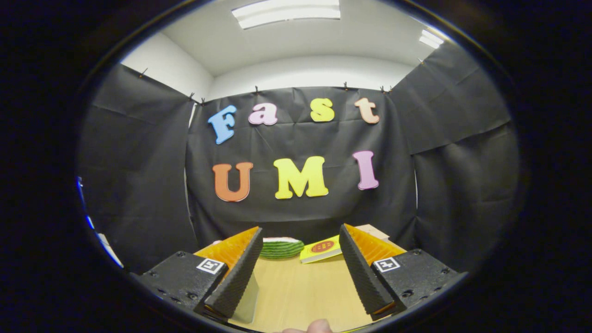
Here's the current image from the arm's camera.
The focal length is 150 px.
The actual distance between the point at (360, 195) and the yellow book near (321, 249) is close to 53.2 cm.
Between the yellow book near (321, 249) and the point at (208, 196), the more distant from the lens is the point at (208, 196).
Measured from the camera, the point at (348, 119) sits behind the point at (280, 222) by 18.3 cm.
